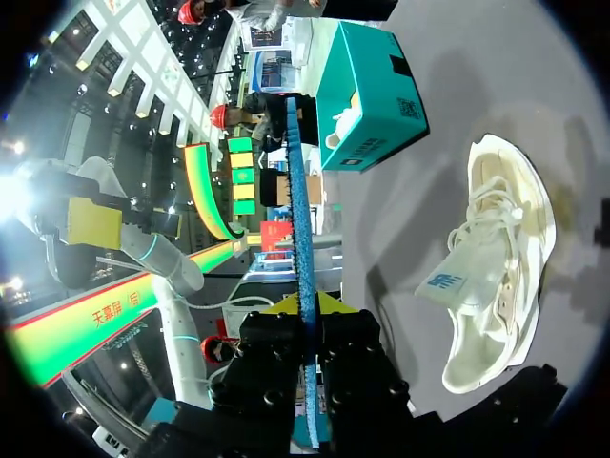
<question>From where this photo was taken, how far away is the point at (416, 243) in centimeters?</question>
<answer>The camera is 38.1 cm from the point at (416, 243).</answer>
<question>How far from the camera would you say the tongue tag @ (428, 293) is in centimeters?</question>
<answer>12.6 cm, roughly.</answer>
<question>Looking at this photo, what's the depth of the blue logo @ (443, 281) in centimeters?</question>
<answer>Depth: 12.2 cm.</answer>
<question>As seen in the photo, which lies farther from the camera: the point at (353, 114) or the point at (199, 179)?</question>
<answer>The point at (199, 179) lies farther out.</answer>
